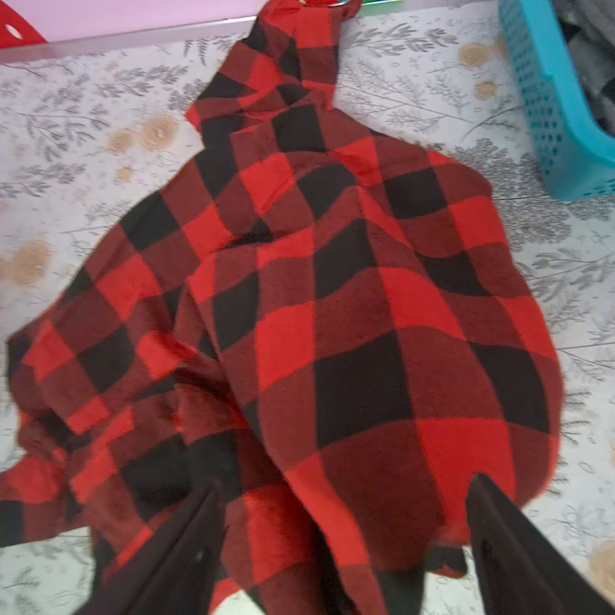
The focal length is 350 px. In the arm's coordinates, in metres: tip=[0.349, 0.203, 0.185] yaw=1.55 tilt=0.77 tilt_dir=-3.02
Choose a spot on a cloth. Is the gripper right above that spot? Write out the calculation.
Cloth: at (295, 340)
Going straight down, the gripper lands at: (374, 442)
Offset right in the picture ≈ -0.034 m
Offset up in the picture ≈ 0.054 m
Picture right, in the arm's axes = (cos(yaw), sin(yaw)) = (cos(1.55), sin(1.55)) = (0.021, 1.000)
Picture up, in the arm's axes = (-sin(yaw), cos(yaw)) = (-1.000, 0.021)
Move = offset right × picture right + offset up × picture up = -0.034 × (0.021, 1.000) + 0.054 × (-1.000, 0.021) = (-0.055, -0.033) m
New position = tip + move = (0.349, 0.203) + (-0.055, -0.033) = (0.294, 0.170) m
Distance to move = √((-0.055)² + (-0.033)²) = 0.064 m
Lined up (within 0.02 m)? 0.064 ≥ 0.02, so no
